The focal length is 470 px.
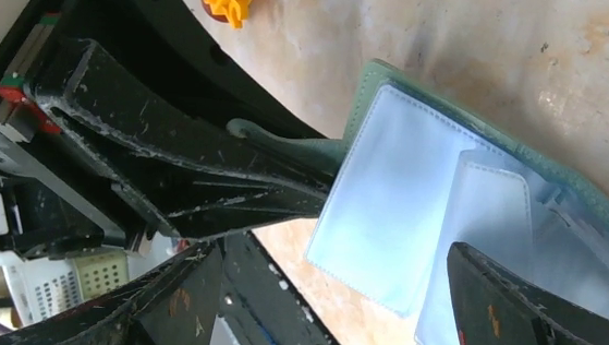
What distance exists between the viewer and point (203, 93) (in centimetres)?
18.2

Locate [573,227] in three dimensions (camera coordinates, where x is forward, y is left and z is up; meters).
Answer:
(0.135, -0.081, -0.017)

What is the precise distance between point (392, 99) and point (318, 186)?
49 millimetres

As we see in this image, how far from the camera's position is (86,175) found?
17.3cm

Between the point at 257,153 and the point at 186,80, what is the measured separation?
0.037m

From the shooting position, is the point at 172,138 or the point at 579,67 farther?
the point at 172,138

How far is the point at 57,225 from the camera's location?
1.281ft

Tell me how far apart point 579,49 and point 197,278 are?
12.6cm

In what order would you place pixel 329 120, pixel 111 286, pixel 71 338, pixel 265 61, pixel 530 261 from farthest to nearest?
pixel 111 286 > pixel 265 61 > pixel 329 120 > pixel 530 261 > pixel 71 338

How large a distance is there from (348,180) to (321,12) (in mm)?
109

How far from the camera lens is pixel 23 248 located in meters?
0.383

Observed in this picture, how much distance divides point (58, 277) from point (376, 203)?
0.818 metres

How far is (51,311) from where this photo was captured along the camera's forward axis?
847 millimetres

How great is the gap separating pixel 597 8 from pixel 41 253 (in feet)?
1.416

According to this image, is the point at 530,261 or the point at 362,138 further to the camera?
the point at 362,138

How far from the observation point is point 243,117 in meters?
0.187

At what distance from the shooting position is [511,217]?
13.2 centimetres

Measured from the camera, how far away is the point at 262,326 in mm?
372

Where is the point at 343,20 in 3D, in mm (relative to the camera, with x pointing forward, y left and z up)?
(225, -19, 72)

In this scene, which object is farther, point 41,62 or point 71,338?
point 41,62

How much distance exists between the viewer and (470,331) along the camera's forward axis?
0.118 metres

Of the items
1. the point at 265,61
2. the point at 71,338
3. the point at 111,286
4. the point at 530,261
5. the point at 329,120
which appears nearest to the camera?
the point at 71,338

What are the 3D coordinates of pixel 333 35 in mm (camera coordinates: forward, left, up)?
(234, -15, 67)
